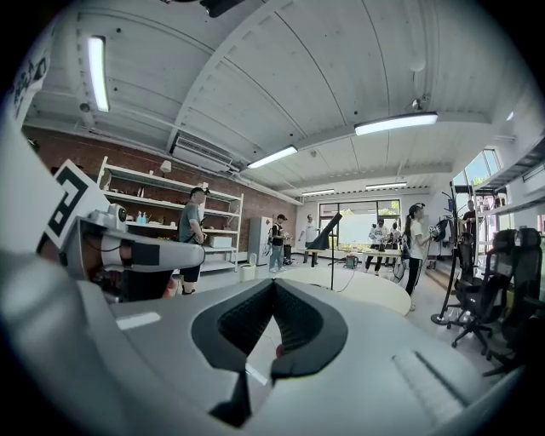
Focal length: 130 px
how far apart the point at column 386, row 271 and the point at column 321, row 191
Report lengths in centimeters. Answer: 311.6 cm
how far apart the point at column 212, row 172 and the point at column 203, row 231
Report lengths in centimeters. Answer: 153.1 cm
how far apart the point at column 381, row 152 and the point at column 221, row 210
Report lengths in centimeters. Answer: 391.2 cm
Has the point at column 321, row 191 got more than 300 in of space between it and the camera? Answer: No
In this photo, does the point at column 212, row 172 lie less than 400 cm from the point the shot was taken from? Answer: Yes
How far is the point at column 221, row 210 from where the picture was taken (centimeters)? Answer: 321.8 cm
